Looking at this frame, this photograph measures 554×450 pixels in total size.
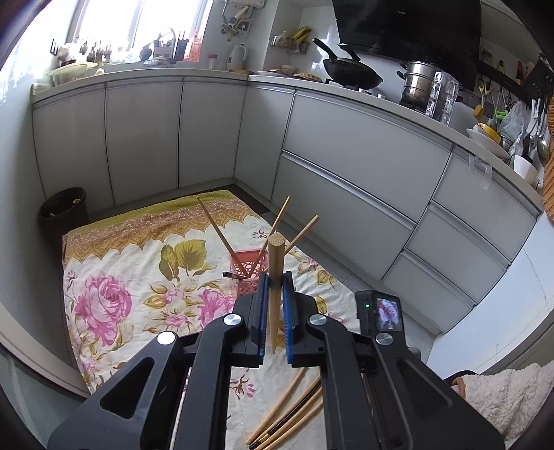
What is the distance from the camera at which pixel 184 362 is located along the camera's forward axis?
0.199 feet

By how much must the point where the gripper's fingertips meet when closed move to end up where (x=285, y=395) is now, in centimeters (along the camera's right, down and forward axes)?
(1.5, 24.3, 14.0)

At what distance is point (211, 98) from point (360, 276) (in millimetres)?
1205

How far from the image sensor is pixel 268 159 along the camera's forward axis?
113.6 centimetres

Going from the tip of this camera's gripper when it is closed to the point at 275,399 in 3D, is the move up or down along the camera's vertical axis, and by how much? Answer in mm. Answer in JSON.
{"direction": "down", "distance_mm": 247}

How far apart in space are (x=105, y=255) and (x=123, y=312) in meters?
0.176

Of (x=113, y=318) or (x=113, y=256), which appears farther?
(x=113, y=256)

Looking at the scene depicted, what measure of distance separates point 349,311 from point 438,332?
0.680m

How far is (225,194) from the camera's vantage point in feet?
2.428

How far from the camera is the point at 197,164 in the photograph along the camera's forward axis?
3.842 ft

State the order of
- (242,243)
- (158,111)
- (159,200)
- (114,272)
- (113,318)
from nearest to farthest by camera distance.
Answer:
(113,318) → (114,272) → (242,243) → (158,111) → (159,200)

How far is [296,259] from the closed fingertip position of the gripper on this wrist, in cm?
42.9

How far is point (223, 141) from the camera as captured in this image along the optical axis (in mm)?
1204

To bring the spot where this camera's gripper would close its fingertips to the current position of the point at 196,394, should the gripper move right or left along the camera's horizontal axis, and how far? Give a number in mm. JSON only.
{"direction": "left", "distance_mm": 22}

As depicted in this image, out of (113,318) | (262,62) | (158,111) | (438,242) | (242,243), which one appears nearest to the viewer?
(113,318)

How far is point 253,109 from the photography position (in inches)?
43.14

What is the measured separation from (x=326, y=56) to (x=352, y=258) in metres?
1.395

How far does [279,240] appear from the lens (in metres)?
0.116

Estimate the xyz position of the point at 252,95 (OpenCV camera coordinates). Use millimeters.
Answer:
(-143, -755, 1061)

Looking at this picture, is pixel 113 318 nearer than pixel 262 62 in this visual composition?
Yes

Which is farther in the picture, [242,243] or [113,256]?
[242,243]

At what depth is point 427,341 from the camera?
67.7 cm

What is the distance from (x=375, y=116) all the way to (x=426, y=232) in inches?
18.34

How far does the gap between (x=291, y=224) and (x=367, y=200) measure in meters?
0.487

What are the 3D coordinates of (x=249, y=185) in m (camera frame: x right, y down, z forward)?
(-0.178, -0.261, 1.335)

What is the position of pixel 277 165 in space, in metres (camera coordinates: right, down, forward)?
(0.002, -0.319, 1.100)

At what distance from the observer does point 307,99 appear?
834mm
